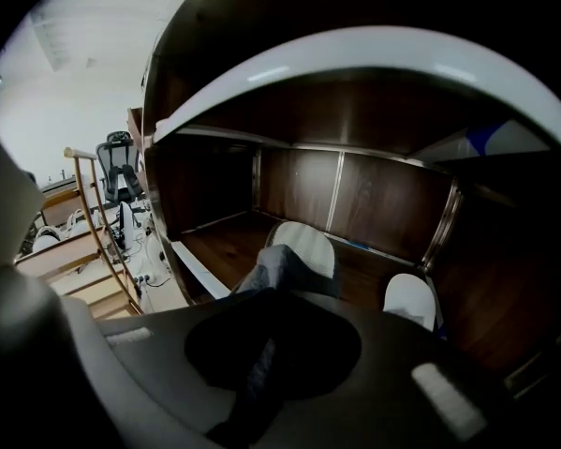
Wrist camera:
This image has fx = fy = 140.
Give me the range from the camera to the point at (254,249). Report lengths in centimeters. About 38.2 centimeters.
How far off is the point at (400,200) from whoever took this picture? Report lengths in centimeters. 33.3 centimeters, roughly.
How much depth separates the point at (190,121) from the point at (350,178)? Report lengths in centimeters. My estimate is 27.2 centimeters.
What's the camera depth reading for the point at (364,168)? Report lengths in centimeters. About 36.4 centimeters from the camera.
